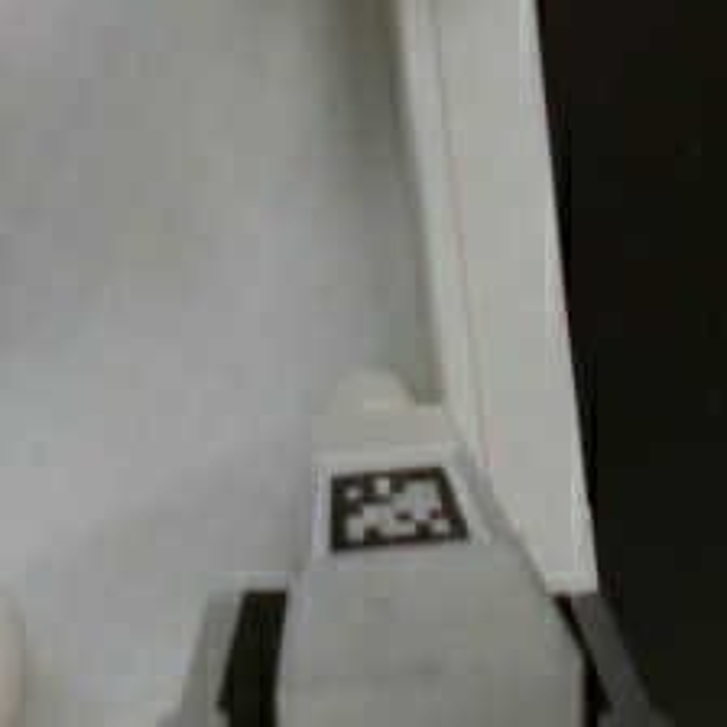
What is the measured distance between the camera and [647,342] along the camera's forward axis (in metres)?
0.143

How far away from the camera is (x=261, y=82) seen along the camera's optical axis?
13.3 cm

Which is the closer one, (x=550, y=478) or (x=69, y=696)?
(x=550, y=478)

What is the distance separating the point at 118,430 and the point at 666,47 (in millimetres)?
159

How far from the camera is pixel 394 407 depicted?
0.138m

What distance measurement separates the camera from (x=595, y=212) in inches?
5.48

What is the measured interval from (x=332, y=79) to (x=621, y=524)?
10.7cm

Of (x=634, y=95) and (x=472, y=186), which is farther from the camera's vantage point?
(x=634, y=95)

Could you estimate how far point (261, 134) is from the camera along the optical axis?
0.135 meters

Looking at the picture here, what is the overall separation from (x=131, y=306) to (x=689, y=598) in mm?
166

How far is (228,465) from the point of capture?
0.470 ft

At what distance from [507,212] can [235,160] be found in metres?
0.071

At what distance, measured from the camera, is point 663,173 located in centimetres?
13.9

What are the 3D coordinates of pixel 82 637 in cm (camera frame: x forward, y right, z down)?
(14.8, -8.2, 4.5)

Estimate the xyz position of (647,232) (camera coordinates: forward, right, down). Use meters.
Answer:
(0.140, 0.076, -0.019)

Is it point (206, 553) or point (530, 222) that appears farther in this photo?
point (206, 553)

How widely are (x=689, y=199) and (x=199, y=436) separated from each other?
0.456ft

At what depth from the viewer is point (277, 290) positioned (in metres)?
0.139

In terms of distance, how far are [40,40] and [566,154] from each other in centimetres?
13.8

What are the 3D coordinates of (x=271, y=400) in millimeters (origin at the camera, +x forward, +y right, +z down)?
(142, -27, 7)

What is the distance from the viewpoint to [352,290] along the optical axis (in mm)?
138
